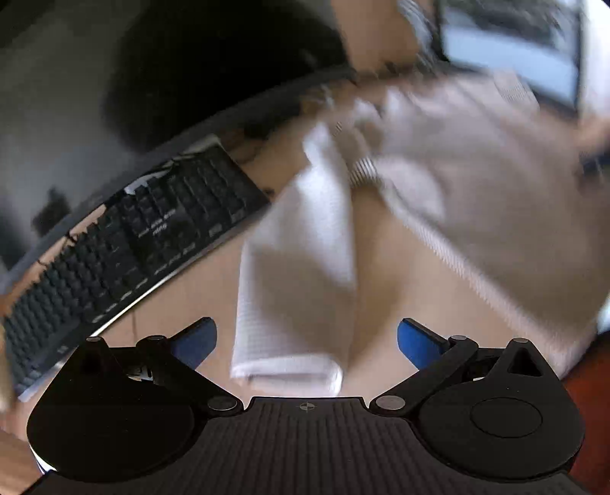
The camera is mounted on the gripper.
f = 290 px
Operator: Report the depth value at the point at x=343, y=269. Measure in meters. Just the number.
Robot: 0.201
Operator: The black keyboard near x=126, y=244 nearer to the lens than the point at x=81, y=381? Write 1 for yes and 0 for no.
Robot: 0
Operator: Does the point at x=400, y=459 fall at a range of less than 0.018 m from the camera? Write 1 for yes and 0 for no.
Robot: 0
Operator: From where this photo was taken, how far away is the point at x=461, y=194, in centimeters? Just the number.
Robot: 24.9
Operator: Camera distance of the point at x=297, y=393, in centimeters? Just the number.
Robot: 16.6
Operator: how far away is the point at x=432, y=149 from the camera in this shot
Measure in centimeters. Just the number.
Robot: 29.2
